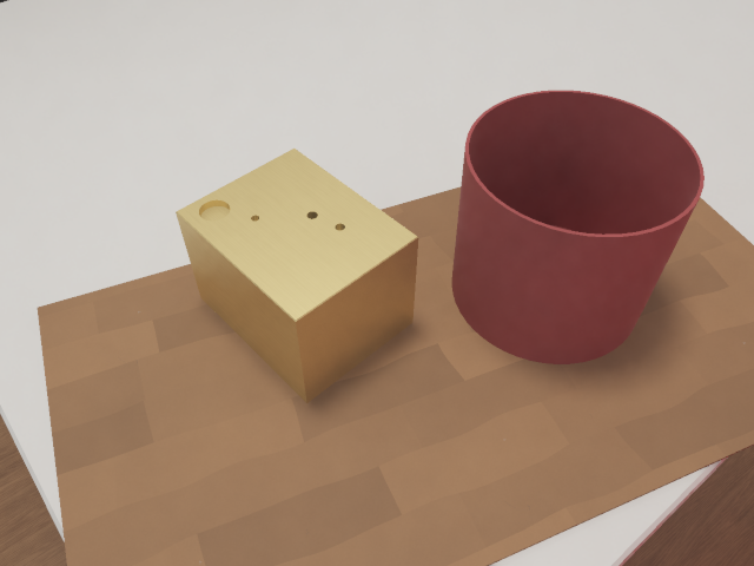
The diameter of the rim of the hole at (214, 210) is 1.6 centimetres.
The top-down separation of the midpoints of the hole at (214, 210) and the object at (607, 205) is 18.1 centimetres.
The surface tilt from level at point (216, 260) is 90 deg.
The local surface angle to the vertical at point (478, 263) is 1 deg.
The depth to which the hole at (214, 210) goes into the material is 0.4 centimetres.
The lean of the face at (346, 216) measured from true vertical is 90 deg.
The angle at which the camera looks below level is 48 deg.
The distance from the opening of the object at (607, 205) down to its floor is 9.5 centimetres.
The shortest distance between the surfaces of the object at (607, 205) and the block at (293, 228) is 2.7 centimetres.
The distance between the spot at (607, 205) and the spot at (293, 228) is 19.0 centimetres.
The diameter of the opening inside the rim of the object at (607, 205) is 10.9 centimetres.
